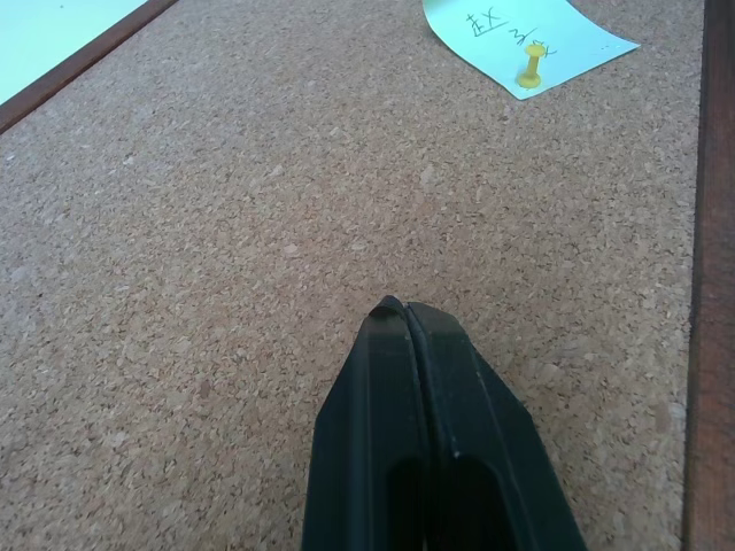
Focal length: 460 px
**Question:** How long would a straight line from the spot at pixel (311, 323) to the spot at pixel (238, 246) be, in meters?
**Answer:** I get 0.037 meters.

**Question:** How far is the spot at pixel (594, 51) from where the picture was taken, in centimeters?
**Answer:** The depth is 16.3 centimeters.

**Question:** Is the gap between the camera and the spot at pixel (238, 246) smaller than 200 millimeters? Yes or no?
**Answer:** yes

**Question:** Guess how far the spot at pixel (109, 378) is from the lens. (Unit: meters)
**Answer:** The spot at pixel (109, 378) sits about 0.111 meters away.

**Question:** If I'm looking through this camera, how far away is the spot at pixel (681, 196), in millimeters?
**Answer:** Maybe 118 millimeters.

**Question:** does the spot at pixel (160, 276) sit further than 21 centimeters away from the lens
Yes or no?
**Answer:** no

